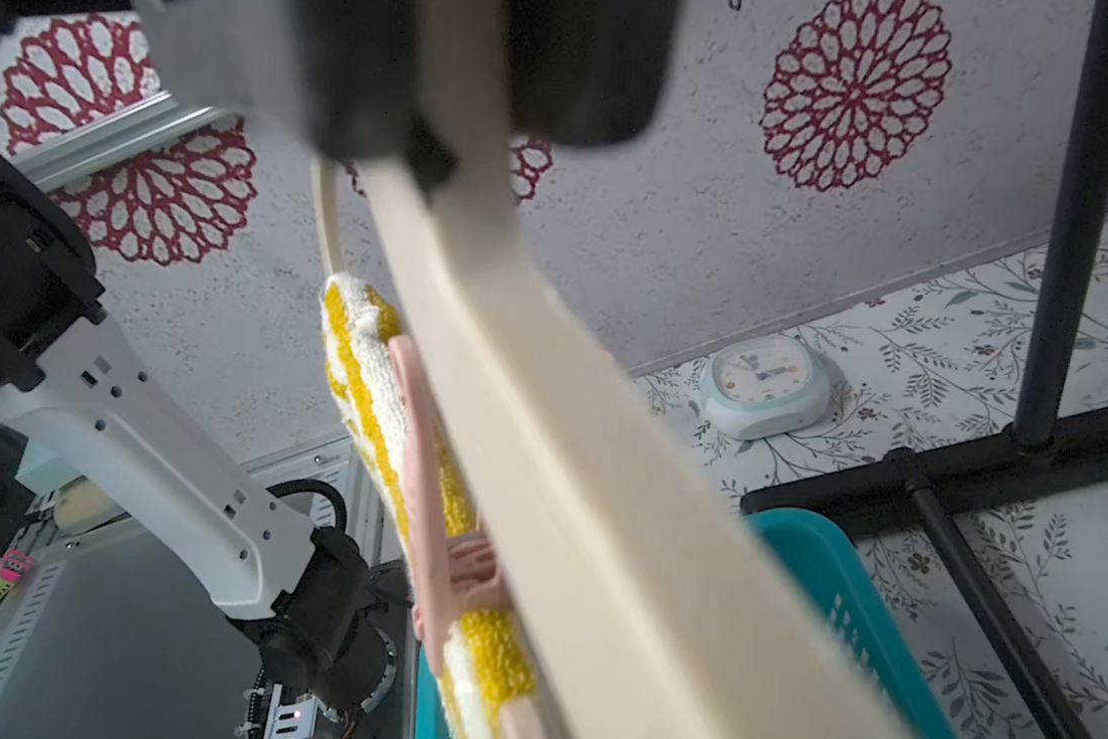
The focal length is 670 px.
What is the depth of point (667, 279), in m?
0.717
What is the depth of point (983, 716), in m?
0.396
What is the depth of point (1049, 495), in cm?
47.3
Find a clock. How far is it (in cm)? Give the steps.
Pixel: (760, 385)
Opposite edges: (700, 400), (825, 372)
Span in the image = √((825 − 700)² + (400 − 372)²) = 128 px
True span ≈ 10.7 cm
Distance = focal length × true span / span in the image = 670 × 10.7 / 128 = 56.0 cm
